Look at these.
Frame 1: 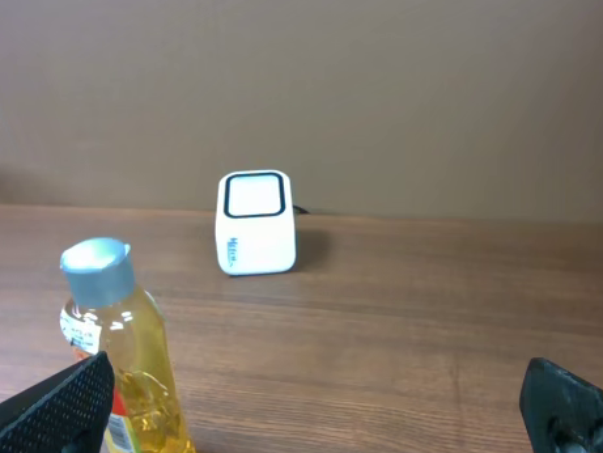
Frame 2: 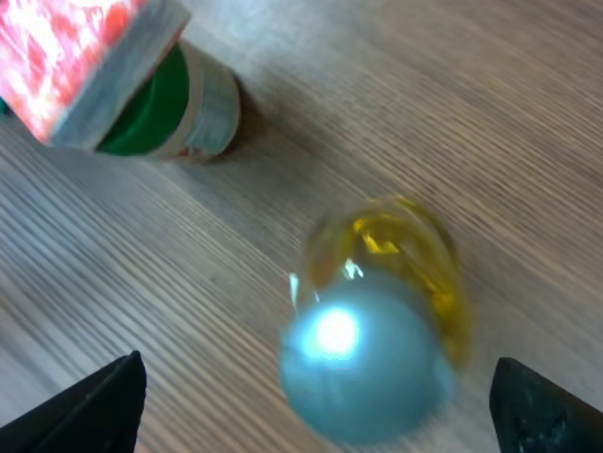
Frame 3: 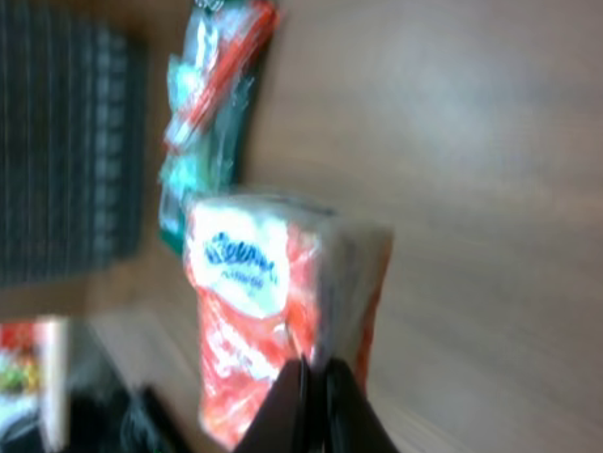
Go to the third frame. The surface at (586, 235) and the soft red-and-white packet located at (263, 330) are 14.8 centimeters apart.
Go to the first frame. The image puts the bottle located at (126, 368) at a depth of 21.7 centimeters.
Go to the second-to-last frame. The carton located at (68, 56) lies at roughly 15.4 centimeters from the camera.
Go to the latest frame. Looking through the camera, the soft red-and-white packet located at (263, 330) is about 10.6 centimeters away.
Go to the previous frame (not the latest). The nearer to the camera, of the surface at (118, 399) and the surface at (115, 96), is the surface at (118, 399).
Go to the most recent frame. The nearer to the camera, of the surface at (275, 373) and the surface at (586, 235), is the surface at (275, 373).
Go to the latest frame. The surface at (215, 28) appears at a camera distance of 41.0 centimeters.
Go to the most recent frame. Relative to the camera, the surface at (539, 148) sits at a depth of 18.8 centimeters.
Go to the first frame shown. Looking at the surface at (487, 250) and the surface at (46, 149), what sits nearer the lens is the surface at (487, 250).
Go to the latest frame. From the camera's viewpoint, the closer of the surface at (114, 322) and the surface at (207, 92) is the surface at (207, 92).
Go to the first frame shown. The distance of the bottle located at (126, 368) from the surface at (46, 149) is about 59.3 centimeters.
